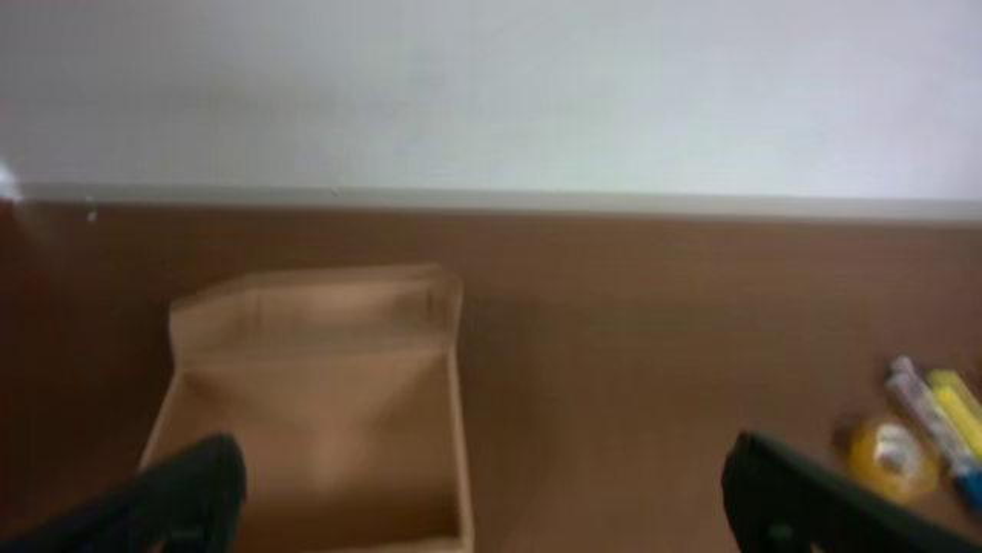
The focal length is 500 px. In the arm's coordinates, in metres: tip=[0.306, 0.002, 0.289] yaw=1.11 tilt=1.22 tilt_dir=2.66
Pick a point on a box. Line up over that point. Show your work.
Box: at (356, 453)
Spot straight below the gripper: below the picture
Error right in the picture ≈ -0.098 m
Error up in the picture ≈ 0.134 m
Picture right, in the arm's axes = (cos(yaw), sin(yaw)) = (cos(1.11), sin(1.11)) = (0.445, 0.896)
Picture up, in the arm's axes = (-sin(yaw), cos(yaw)) = (-0.896, 0.445)
Move = error right × picture right + error up × picture up = -0.098 × (0.445, 0.896) + 0.134 × (-0.896, 0.445) = (-0.164, -0.028) m
Goal = tip + move = (0.306, 0.002) + (-0.164, -0.028) = (0.142, -0.026) m
Distance to move = √((-0.164)² + (-0.028)²) = 0.166 m
Lined up to begin with (within 0.02 m)? 0.166 ≥ 0.02, so no
